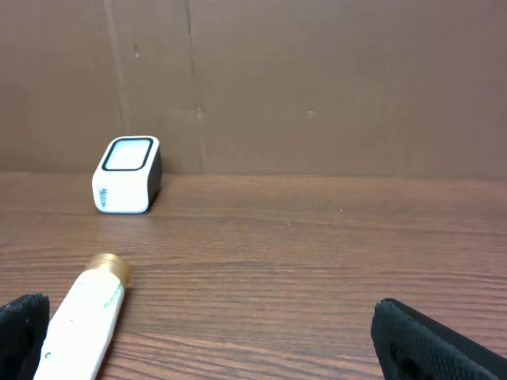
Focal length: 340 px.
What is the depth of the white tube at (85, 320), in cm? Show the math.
Real span ≈ 5.5 cm
Edges: (57, 312), (113, 329)
Apparent span = √((113 − 57)² + (329 − 312)²) = 59 px
Depth = focal length × real span / apparent span = 340 × 5.5 / 59 = 31.7 cm
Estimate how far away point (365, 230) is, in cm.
45.4
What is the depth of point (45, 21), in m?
0.612
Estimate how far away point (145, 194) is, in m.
0.523
